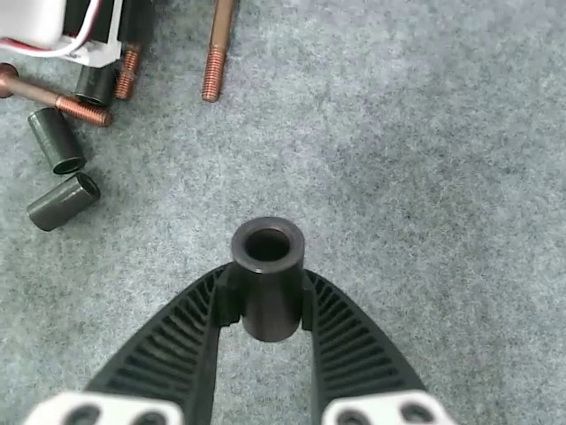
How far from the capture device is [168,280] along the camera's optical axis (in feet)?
0.736

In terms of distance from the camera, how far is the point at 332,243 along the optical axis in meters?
0.219

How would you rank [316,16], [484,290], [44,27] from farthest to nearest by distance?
[316,16] > [484,290] > [44,27]

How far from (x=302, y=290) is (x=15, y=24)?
0.469 feet

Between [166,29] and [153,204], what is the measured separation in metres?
0.105

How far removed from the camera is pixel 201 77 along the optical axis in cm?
23.3

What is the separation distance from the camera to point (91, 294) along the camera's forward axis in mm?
227

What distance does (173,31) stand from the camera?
23.7cm

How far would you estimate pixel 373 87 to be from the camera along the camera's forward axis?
224mm

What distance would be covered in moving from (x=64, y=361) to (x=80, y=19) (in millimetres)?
180

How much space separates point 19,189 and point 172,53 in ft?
0.394

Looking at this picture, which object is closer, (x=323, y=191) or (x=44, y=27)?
(x=44, y=27)

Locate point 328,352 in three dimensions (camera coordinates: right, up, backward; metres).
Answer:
(0.009, -0.033, -0.093)

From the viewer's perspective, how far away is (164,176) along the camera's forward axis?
0.230 metres

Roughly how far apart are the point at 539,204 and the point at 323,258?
0.118 meters

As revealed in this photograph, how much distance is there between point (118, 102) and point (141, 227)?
0.076 m

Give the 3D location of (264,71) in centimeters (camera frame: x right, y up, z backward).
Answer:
(-1.5, 8.2, -23.1)

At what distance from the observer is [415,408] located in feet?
0.245

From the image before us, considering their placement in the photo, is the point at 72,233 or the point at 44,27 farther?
the point at 72,233

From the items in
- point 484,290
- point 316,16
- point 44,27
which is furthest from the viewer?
point 316,16

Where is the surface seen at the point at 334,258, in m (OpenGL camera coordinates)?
(0.024, -0.025, -0.218)

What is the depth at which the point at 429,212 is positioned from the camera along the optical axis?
21.6 cm

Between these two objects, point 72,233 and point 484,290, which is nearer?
point 484,290
